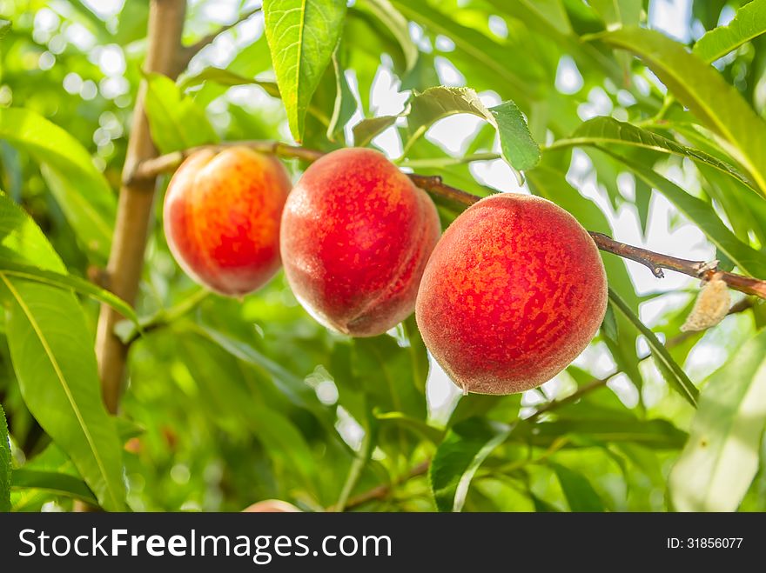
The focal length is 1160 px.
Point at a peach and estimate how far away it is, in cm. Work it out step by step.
Location: (511, 295)
Opposite edges: (460, 387), (558, 208)
Size in pixels = sqrt((558 - 460)^2 + (387 - 208)^2) = 204 px
Real size: about 7.0 cm
Distance from the camera = focal length * real size / size in pixels = 1160 * 7.0 / 204 = 39.8 cm
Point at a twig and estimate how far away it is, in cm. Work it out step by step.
Location: (206, 42)
Opposite edges: (176, 63), (259, 8)
Size in pixels = sqrt((259 - 176)^2 + (63 - 8)^2) = 100 px
Real size: about 5.3 cm
Distance from the camera = focal length * real size / size in pixels = 1160 * 5.3 / 100 = 61.5 cm
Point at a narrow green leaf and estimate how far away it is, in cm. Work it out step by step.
Location: (640, 139)
Opposite edges: (556, 141), (749, 183)
Size in pixels = sqrt((749 - 556)^2 + (183 - 141)^2) = 198 px
Real size: about 7.5 cm
Distance from the camera = focal length * real size / size in pixels = 1160 * 7.5 / 198 = 43.9 cm
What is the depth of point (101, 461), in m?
0.47
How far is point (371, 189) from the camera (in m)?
0.45
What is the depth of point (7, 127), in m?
0.54
